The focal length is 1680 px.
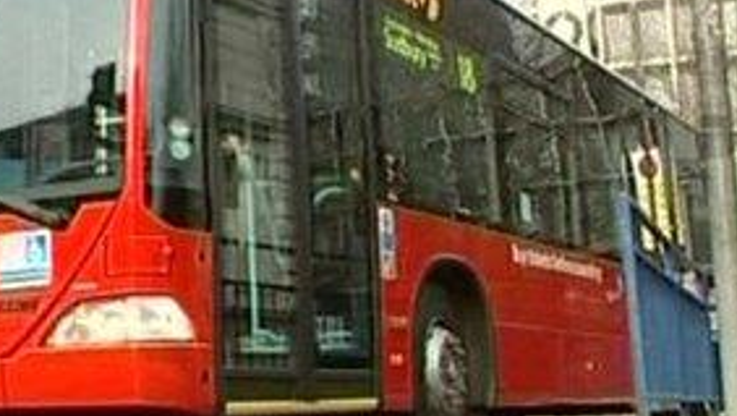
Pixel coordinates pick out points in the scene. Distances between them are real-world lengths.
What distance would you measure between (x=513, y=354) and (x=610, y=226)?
3.23 metres

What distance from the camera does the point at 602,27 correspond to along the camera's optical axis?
215ft

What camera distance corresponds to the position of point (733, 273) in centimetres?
1025

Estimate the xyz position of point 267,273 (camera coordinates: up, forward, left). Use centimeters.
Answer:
(-38, 988, 59)

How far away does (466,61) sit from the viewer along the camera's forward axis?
1317cm

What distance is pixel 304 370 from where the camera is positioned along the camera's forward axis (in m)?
10.0

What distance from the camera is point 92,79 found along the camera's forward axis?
9202 millimetres

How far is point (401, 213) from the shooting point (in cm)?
1139

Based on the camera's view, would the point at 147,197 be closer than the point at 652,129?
Yes

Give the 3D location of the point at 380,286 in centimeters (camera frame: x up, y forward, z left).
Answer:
(-51, 1093, -7)

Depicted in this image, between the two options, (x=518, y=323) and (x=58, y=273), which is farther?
(x=518, y=323)

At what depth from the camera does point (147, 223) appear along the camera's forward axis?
8942mm

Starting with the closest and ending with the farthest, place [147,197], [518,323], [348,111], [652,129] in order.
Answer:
[147,197], [348,111], [518,323], [652,129]

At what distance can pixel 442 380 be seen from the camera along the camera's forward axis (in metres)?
11.9

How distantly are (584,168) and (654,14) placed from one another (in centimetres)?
5066

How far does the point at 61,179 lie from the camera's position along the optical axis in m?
9.15

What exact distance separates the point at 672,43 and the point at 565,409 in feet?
149

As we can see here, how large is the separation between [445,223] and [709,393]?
4.94 meters

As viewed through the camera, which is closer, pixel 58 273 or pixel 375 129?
pixel 58 273

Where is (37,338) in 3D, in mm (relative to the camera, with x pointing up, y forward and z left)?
(-718, 9158, 1813)

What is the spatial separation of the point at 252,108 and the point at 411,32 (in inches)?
103

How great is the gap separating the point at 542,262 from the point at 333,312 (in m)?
3.97

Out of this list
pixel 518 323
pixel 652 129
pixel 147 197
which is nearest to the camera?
pixel 147 197
